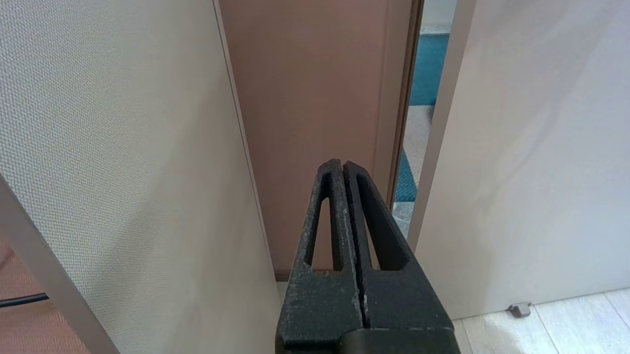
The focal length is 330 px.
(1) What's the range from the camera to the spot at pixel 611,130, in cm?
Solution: The spot at pixel 611,130 sits about 54.6 centimeters away.
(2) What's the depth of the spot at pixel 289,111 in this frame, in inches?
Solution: Roughly 24.1 inches from the viewpoint.
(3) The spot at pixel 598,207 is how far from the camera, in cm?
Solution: Approximately 66.5 centimeters.
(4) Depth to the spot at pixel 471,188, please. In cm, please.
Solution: Roughly 60.7 centimeters from the viewpoint.
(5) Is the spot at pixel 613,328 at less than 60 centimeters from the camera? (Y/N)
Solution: N
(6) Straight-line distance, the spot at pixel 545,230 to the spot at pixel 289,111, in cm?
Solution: ~58.4 centimeters
